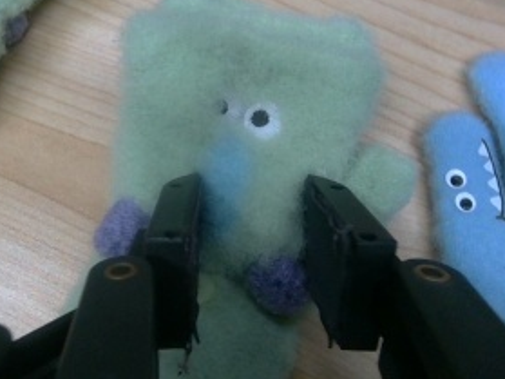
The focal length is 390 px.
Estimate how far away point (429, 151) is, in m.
0.115
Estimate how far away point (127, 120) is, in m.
0.093
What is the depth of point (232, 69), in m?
0.087
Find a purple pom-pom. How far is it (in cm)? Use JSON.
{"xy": [276, 276], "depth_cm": 8.8}
